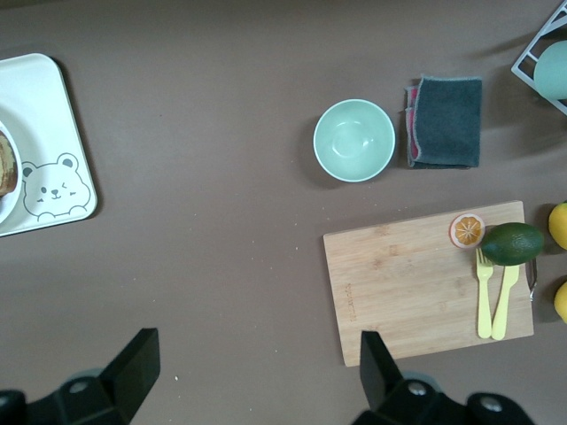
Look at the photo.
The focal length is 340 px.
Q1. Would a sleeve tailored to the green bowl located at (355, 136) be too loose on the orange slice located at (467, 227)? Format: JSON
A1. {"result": "yes"}

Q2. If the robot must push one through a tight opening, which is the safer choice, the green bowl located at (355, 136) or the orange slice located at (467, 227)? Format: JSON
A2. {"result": "the orange slice"}

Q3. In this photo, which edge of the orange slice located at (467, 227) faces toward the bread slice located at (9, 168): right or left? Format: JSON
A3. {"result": "left"}

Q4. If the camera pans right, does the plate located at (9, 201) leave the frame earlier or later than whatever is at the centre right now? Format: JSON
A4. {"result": "earlier"}

